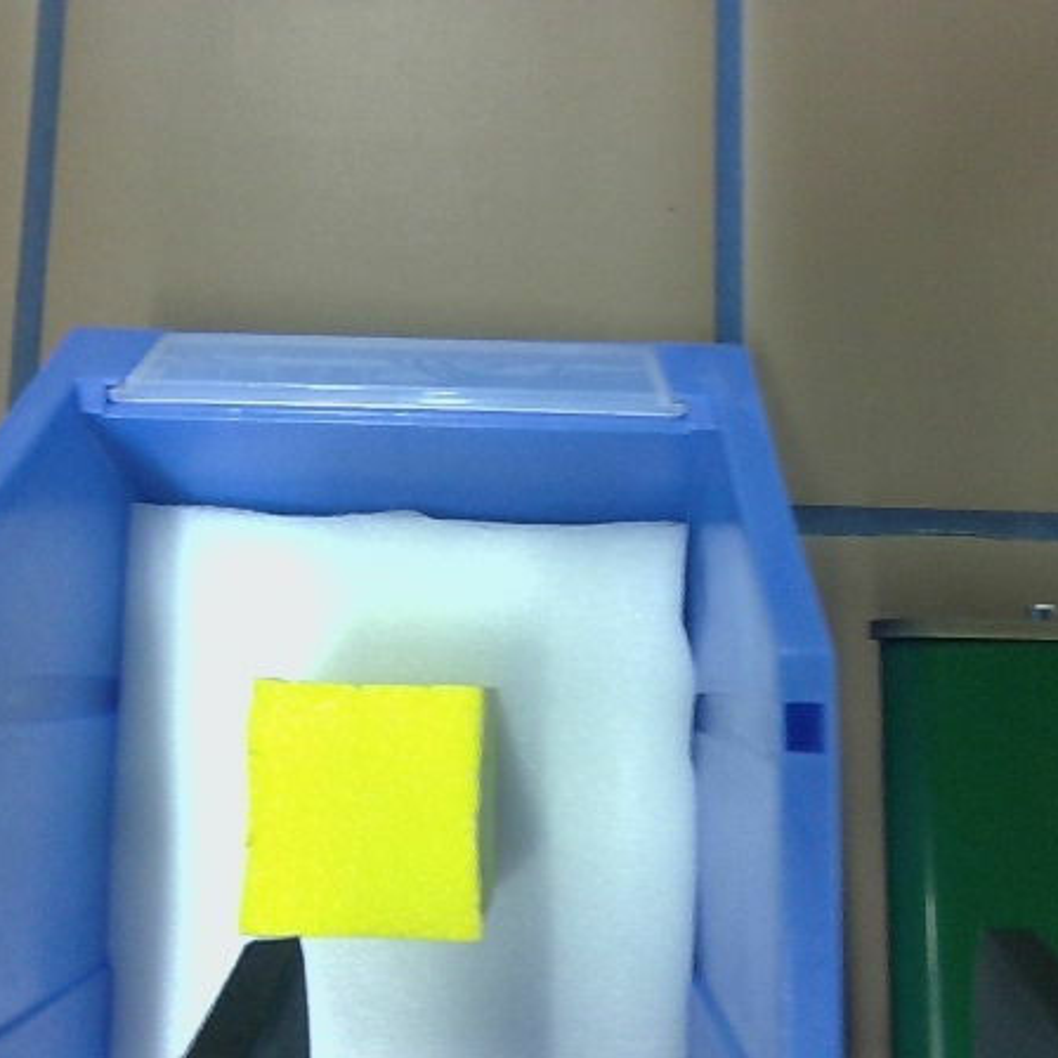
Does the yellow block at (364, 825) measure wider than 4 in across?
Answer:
no
